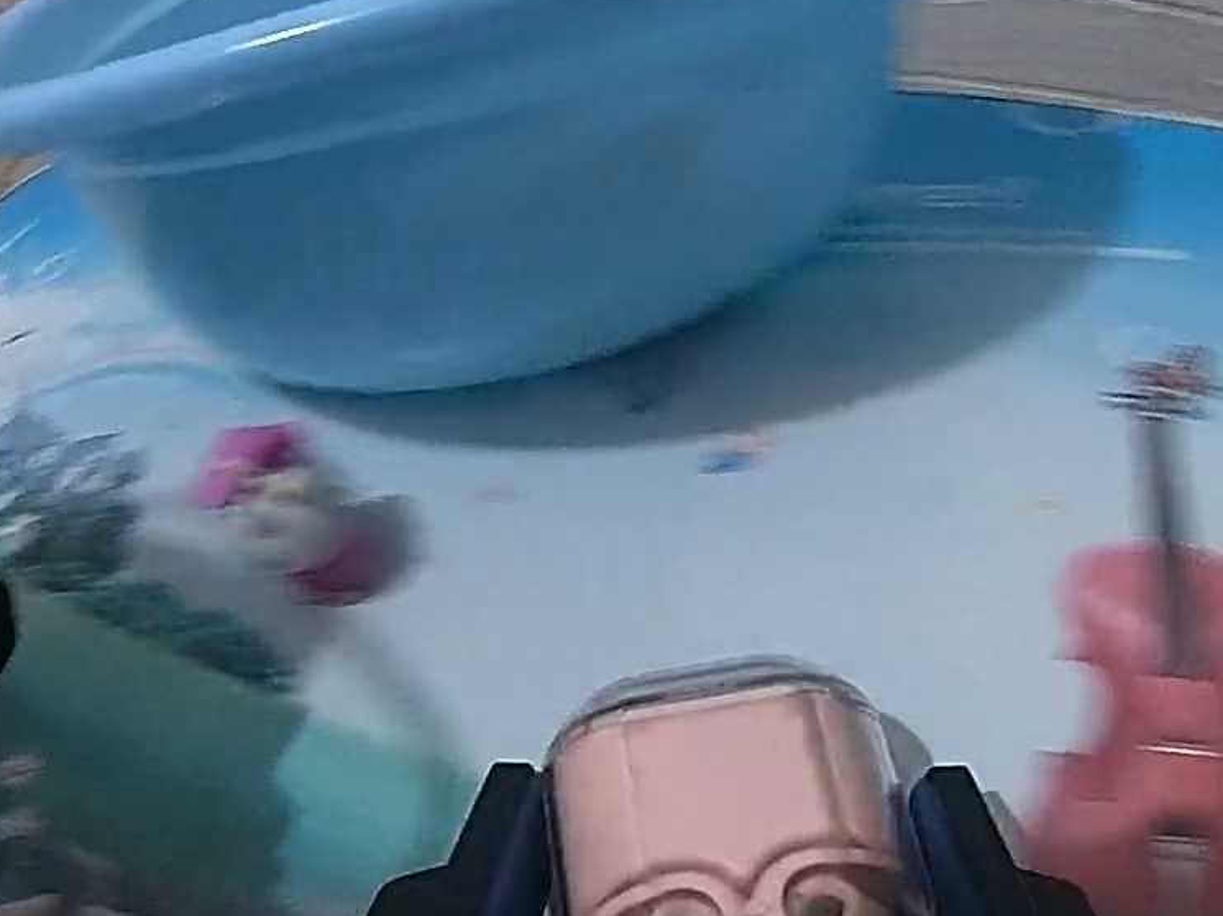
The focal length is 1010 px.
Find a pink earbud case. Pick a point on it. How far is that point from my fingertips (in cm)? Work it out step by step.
Where the fingertips would meet: pixel (735, 803), depth ≈ 12.9 cm
Pink earbud case: pixel (737, 862), depth ≈ 9.8 cm
Forward = object depth - fingertip depth = 9.8 - 12.9 = -3.1 cm
Right of the fingertips ≈ 0.0 cm
Down from the fingertips ≈ -0.2 cm
Straight-line distance = √(forward² + right² + down²) = √((-3.1)² + 0.0² + (-0.2)²) = 3.1 cm
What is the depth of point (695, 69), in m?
0.144
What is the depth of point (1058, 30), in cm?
58.3
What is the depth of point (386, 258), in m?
0.158
